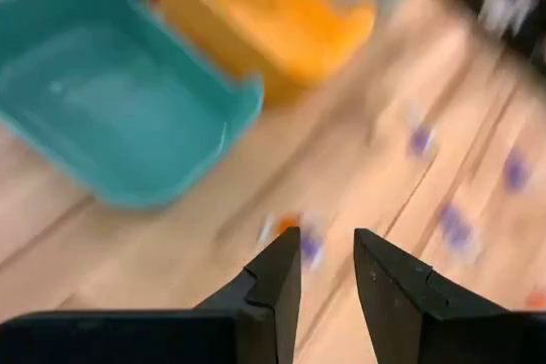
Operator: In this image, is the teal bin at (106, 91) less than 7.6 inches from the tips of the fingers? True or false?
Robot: False
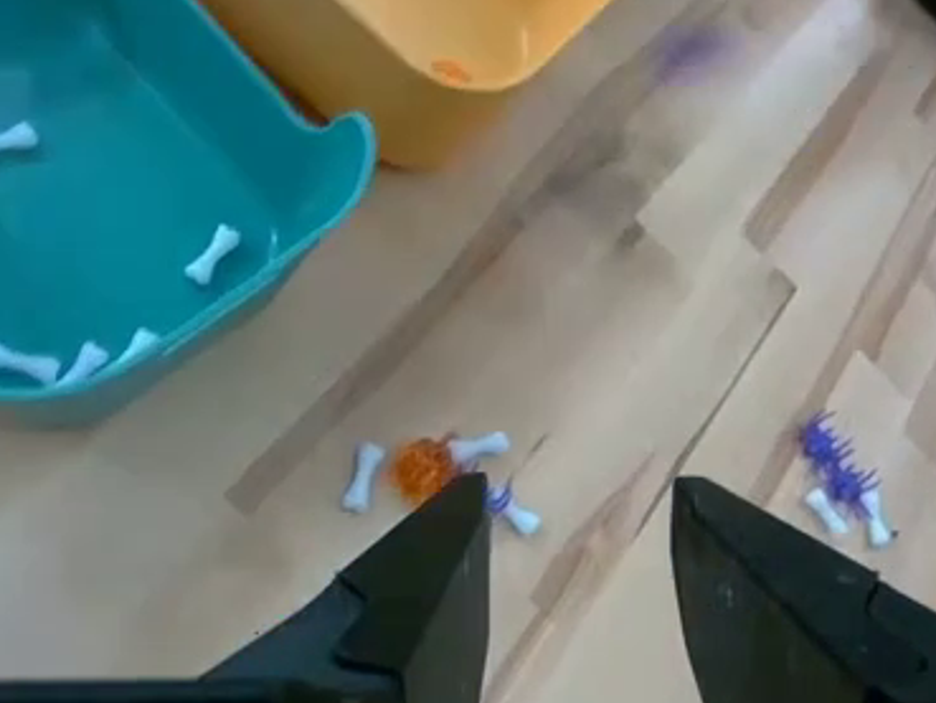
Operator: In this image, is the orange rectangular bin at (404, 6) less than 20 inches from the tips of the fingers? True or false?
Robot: True
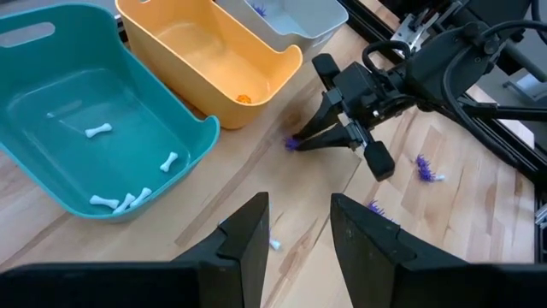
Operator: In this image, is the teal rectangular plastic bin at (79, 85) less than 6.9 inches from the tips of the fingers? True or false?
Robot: False
